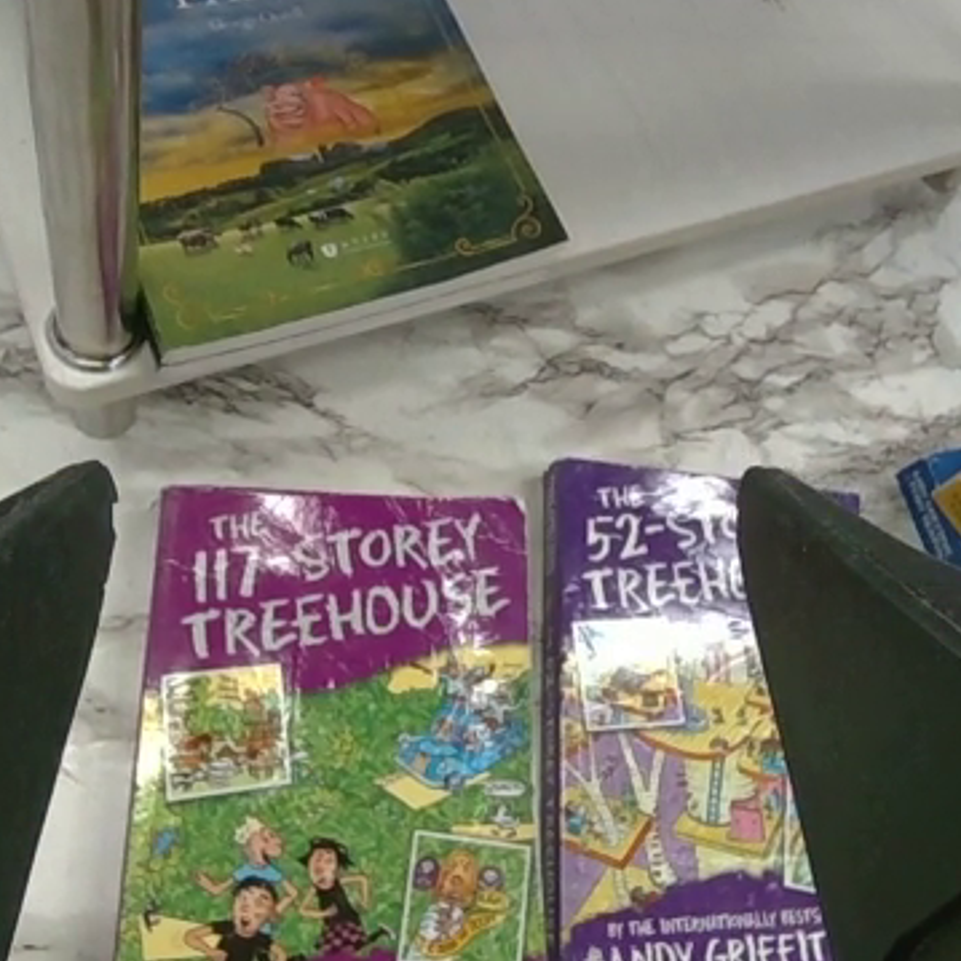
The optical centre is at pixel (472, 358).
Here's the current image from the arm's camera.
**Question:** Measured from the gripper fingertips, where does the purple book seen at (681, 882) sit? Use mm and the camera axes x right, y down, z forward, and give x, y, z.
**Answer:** (78, 159, 206)

